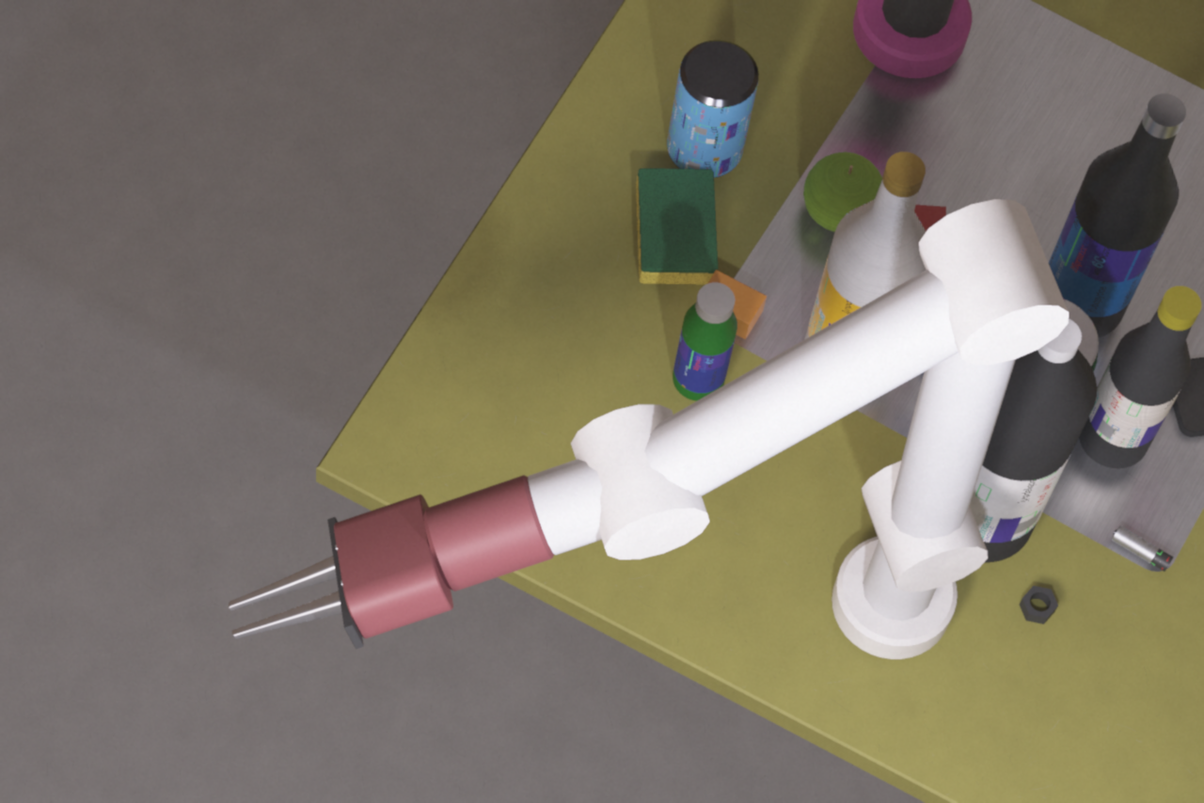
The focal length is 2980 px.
Between the bottle at pixel [705, 342] and the sponge at pixel [676, 226], the distance is 0.17m.
In this image, the depth of the can at pixel [712, 107] is roughly 2.46m.
From the viewpoint of this photo, the sponge at pixel [676, 226] is 2.51m away.
Measured point to point, the can at pixel [712, 107] and pixel [745, 685] are 0.48m apart.
Comparing how far pixel [11, 9] and pixel [594, 557] are from the camera, the nearer is pixel [594, 557].
The depth at the bottle at pixel [705, 342] is 2.38m.
Looking through the camera, pixel [792, 484] is about 2.44m away.
Pixel [702, 161] is at a depth of 2.54m.
